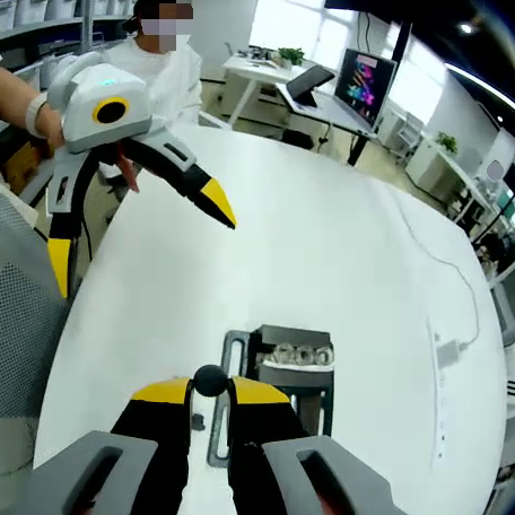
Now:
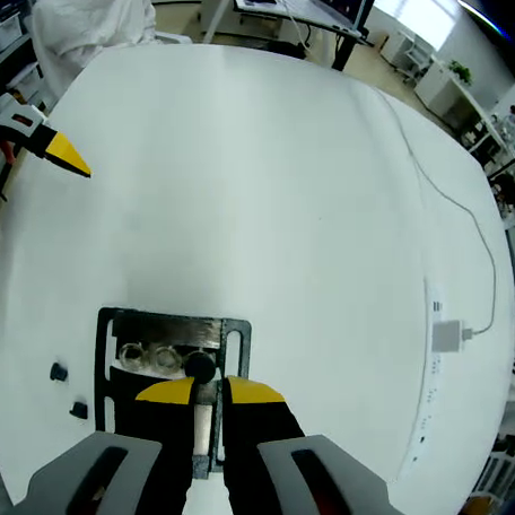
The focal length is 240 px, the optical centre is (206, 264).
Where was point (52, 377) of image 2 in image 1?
hidden
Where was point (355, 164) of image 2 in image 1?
[375, 242]
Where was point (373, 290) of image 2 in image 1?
[395, 325]
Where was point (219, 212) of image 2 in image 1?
[302, 271]
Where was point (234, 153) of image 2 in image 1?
[304, 231]
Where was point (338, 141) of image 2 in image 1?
[364, 226]
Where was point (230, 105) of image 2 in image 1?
[295, 195]
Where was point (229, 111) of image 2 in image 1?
[295, 199]
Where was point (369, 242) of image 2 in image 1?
[389, 294]
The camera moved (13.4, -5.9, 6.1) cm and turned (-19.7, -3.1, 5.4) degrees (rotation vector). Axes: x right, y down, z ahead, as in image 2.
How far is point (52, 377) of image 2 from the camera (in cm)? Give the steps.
Same point in image 1: hidden, so can't triangulate
Depth ≈ 17.4 cm
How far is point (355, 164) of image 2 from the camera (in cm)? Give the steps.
Same point in image 1: (375, 242)
Lens distortion: too large to triangulate
Depth ≈ 26.0 cm
